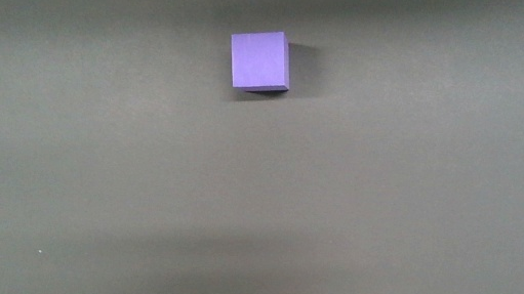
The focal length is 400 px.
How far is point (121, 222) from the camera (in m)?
0.570
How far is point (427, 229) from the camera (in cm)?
51.9
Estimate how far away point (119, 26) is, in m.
0.527
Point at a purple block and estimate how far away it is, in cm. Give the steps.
Location: (259, 53)
Edge pixels: (260, 33), (260, 90)
Apparent size = 90 − 33 = 57 px
Physical size ≈ 6.4 cm
Depth = focal length × physical size / apparent size = 400 × 6.4 / 57 = 44.9 cm
